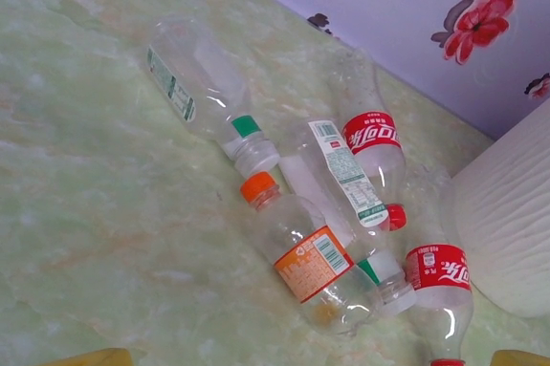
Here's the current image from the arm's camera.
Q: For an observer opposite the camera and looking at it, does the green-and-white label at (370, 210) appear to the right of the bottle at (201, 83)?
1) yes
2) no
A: 2
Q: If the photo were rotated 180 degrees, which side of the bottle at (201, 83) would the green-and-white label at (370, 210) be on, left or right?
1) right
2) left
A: 2
